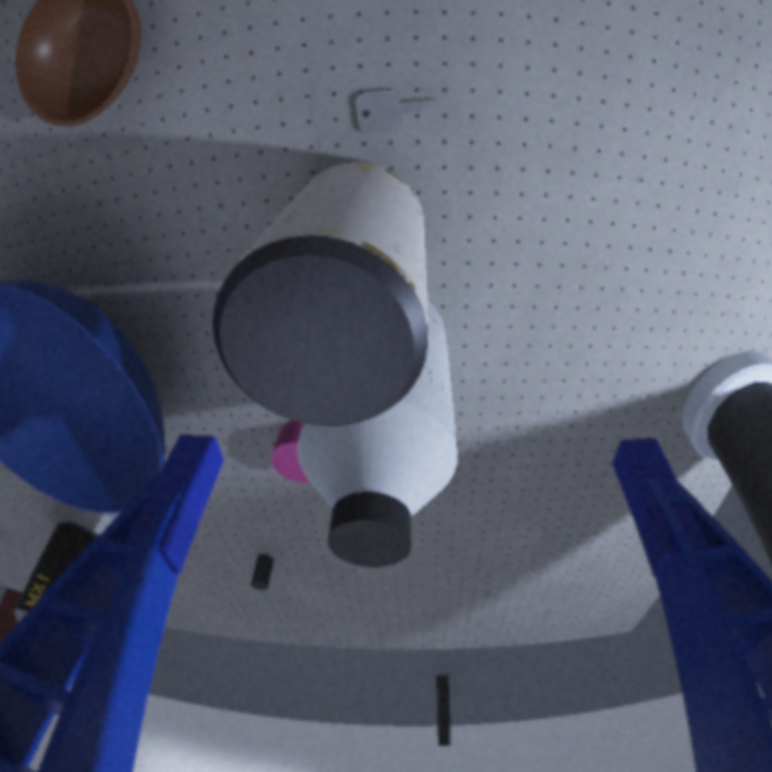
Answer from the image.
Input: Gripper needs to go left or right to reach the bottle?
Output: Left, that's it.
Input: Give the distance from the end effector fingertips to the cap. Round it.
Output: Estimated at 36 centimeters.
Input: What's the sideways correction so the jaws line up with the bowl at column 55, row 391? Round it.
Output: It comes to 28 centimeters to the left.
